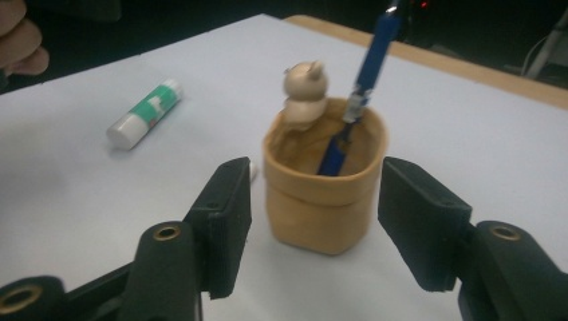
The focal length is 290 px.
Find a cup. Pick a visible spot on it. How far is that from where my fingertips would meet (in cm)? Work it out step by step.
Where the fingertips would meet: pixel (307, 177), depth ≈ 11.2 cm
Cup: pixel (320, 207), depth ≈ 15.3 cm
Ahead = object depth - fingertip depth = 15.3 - 11.2 = 4.1 cm
Right of the fingertips ≈ 1.0 cm
Down from the fingertips ≈ 1.8 cm
Straight-line distance = √(ahead² + right² + down²) = √(4.1² + 1.0² + 1.8²) = 4.6 cm
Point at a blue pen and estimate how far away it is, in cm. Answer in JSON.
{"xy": [387, 22], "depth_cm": 15.2}
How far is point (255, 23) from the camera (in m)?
0.53
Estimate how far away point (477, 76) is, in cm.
40.1
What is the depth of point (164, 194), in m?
0.23
